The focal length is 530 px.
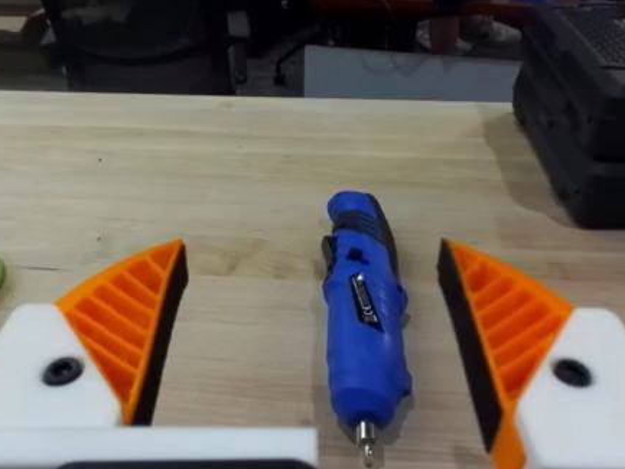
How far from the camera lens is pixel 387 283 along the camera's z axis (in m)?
0.352

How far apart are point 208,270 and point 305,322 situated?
0.093m

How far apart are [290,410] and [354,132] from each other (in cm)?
35.0

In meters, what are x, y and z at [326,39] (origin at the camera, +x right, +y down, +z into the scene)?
(0.042, -0.565, 1.518)

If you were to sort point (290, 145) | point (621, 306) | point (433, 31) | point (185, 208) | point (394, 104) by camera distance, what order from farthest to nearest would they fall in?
point (433, 31), point (394, 104), point (290, 145), point (185, 208), point (621, 306)

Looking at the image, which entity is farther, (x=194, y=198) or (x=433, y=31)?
(x=433, y=31)

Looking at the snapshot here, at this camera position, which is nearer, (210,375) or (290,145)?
(210,375)

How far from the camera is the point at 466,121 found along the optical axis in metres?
0.606

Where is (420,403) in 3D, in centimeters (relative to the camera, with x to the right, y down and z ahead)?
(6.6, 10.4, 32.6)

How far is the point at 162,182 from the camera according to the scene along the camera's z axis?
20.08 inches

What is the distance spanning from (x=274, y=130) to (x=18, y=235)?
0.278 m

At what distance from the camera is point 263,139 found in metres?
0.575

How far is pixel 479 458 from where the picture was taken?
0.982 ft

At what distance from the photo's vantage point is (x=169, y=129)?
591mm

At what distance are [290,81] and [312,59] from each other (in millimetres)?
986

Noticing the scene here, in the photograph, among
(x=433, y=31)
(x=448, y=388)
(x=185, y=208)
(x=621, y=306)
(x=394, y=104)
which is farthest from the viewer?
(x=433, y=31)

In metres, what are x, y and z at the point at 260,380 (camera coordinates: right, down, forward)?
(-0.033, 0.093, 0.338)

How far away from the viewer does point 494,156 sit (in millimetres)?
547

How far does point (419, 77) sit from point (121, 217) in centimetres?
121.4

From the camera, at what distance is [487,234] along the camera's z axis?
452 millimetres

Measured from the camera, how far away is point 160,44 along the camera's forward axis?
1479 millimetres

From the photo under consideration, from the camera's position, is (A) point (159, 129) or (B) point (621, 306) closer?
(B) point (621, 306)

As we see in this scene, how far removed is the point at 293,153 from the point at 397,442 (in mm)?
326
